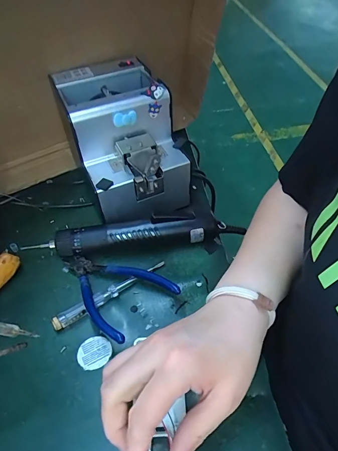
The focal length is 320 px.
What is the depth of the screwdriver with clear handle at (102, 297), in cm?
36.0
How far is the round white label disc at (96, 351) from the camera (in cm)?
32.2
